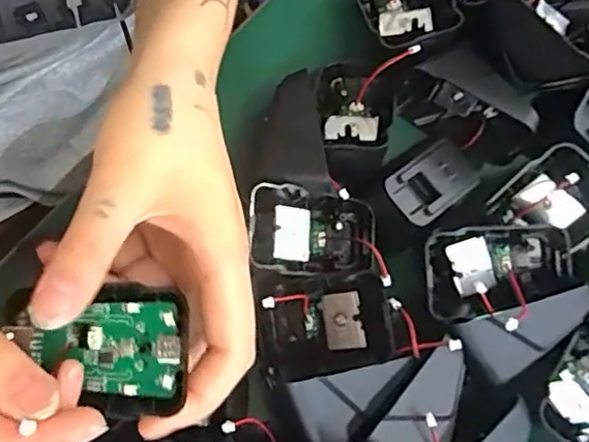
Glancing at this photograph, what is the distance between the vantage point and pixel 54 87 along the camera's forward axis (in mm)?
357

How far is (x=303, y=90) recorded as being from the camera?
323 millimetres

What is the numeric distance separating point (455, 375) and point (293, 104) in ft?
0.498

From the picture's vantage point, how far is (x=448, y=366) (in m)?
0.311

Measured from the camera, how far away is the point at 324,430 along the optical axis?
29.7 centimetres

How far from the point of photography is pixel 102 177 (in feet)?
0.688

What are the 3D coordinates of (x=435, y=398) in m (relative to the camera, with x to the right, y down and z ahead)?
(0.059, 0.080, 0.307)

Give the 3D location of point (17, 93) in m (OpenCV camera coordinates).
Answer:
(-0.177, -0.081, 0.351)

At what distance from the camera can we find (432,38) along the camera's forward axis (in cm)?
34.4

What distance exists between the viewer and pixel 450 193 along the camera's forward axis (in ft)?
1.120

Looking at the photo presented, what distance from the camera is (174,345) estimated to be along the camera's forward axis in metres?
0.210

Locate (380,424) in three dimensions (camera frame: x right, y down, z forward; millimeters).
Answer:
(34, 91, 296)

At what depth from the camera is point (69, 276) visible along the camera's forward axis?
7.72 inches

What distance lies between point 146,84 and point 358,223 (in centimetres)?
16.0
